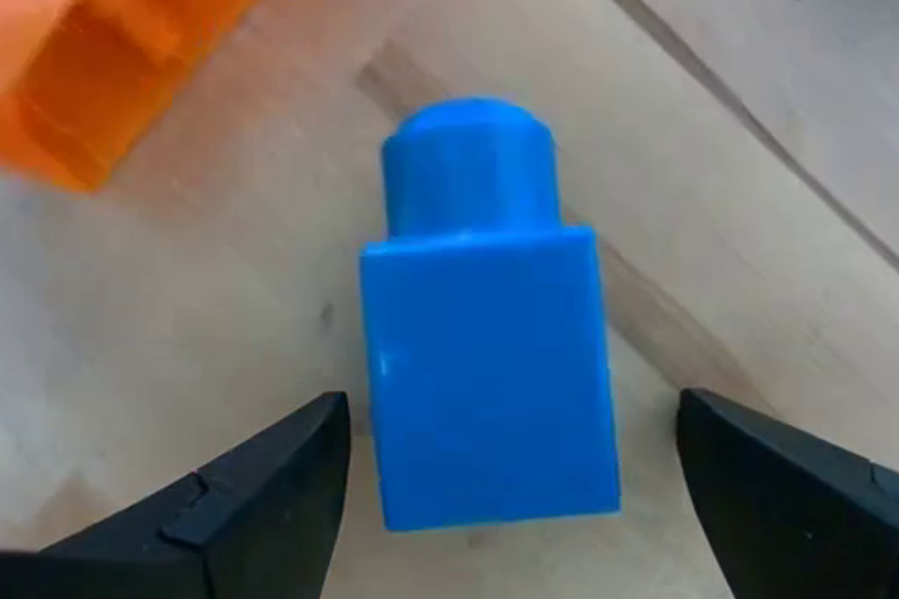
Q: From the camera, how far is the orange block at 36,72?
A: 0.084 m
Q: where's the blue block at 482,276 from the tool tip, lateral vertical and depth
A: left: 0.009 m, up: 0.033 m, back: 0.018 m
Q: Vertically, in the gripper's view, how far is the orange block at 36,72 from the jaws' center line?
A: up: 0.059 m
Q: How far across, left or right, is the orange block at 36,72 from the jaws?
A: left: 0.071 m
